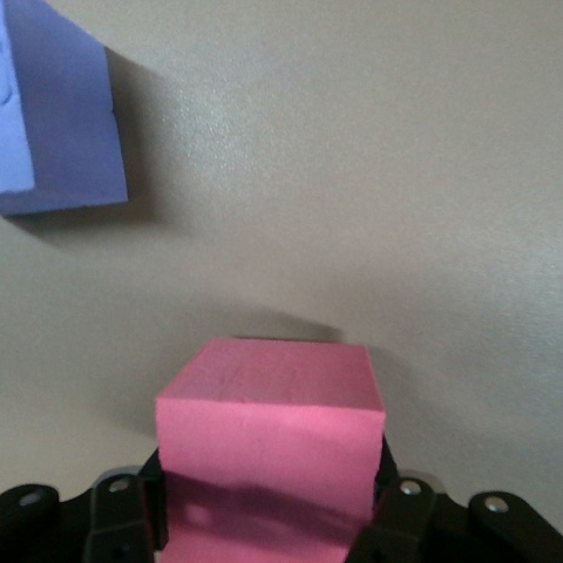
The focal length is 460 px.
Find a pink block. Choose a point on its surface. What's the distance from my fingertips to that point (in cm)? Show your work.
Where the fingertips would meet: pixel (277, 458), depth ≈ 16.4 cm
Pink block: pixel (270, 425), depth ≈ 11.6 cm
Forward = object depth − fingertip depth = 11.6 − 16.4 = -4.8 cm
Right of the fingertips ≈ 0.1 cm
Down from the fingertips ≈ -2.7 cm
Total distance = √(forward² + right² + down²) = √((-4.8)² + 0.1² + (-2.7)²) = 5.5 cm
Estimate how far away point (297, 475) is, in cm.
11.9
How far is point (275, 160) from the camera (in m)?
0.182
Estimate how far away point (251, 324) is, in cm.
19.3
